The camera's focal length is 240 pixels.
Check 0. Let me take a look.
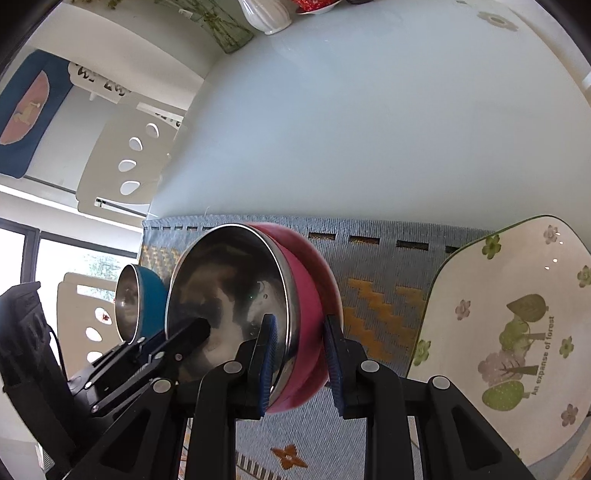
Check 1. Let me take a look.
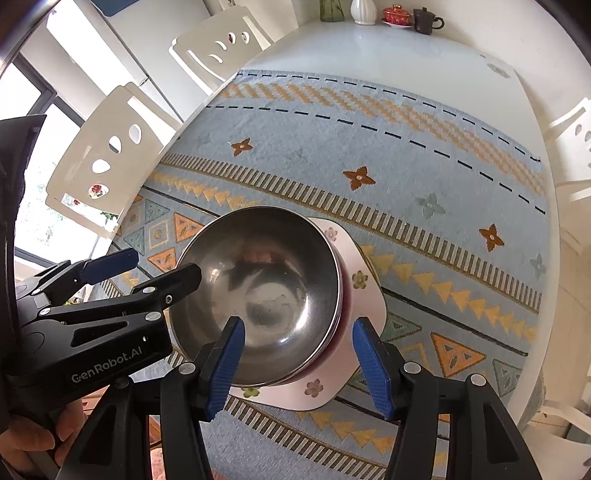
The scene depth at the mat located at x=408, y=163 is 29.0 cm.
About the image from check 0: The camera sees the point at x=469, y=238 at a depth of 14.1 cm.
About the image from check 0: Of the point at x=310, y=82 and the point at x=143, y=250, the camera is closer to the point at x=310, y=82.
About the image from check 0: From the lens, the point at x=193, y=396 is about 6.2 cm away.
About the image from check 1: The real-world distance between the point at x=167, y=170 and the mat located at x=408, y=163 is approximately 41.3 cm.
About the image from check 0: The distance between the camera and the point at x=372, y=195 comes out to 19.3 cm.
